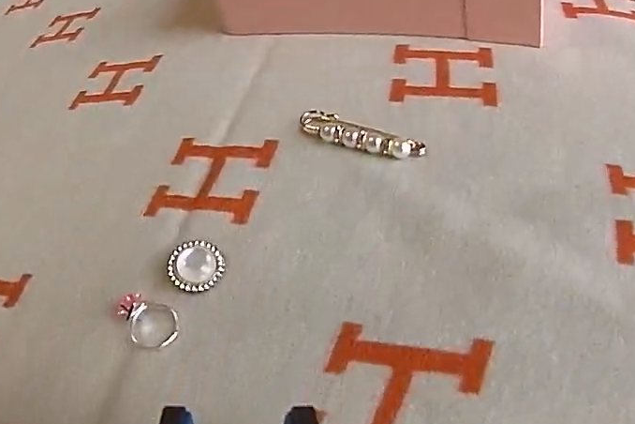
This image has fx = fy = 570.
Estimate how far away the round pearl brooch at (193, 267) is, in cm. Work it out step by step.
Actual span ≈ 2.0 cm
Edges: (167, 267), (225, 267)
Span in pixels = 225 - 167 = 58 px
Distance from the camera = focal length * actual span / span in pixels = 570 * 2.0 / 58 = 19.7 cm
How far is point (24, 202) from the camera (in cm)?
25.9
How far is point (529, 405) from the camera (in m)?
0.137
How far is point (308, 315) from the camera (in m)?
0.176
